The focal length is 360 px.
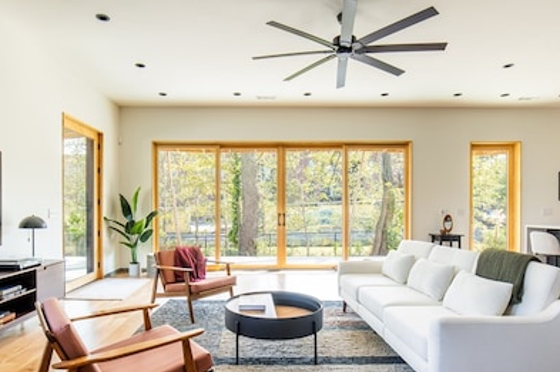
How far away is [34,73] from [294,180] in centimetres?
431

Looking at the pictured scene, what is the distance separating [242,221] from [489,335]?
5021 millimetres

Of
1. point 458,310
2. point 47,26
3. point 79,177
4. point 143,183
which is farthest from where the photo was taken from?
point 143,183

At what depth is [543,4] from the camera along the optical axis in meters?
3.57

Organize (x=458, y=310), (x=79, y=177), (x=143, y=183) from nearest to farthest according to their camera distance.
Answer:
(x=458, y=310) < (x=79, y=177) < (x=143, y=183)

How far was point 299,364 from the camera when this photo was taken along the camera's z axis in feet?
8.62

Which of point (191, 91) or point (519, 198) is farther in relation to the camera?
point (519, 198)

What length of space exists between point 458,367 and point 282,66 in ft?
12.9

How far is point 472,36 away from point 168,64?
11.5ft

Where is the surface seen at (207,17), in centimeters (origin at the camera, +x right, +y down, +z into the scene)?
(-72, -161, 353)

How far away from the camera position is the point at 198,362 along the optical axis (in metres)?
1.86

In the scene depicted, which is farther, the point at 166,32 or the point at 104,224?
the point at 104,224

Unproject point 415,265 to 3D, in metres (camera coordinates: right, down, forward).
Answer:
(1.26, 0.77, 3.41)

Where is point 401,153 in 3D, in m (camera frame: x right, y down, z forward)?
(2.27, -0.59, 7.05)

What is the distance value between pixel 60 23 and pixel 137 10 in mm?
893

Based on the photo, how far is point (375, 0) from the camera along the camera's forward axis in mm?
3375

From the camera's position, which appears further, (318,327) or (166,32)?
(166,32)

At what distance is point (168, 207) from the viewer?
6.53 m

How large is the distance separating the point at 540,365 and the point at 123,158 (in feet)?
20.9

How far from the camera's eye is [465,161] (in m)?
6.99

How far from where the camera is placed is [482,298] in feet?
7.97

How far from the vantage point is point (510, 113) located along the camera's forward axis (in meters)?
7.12

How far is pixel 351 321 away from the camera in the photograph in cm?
361
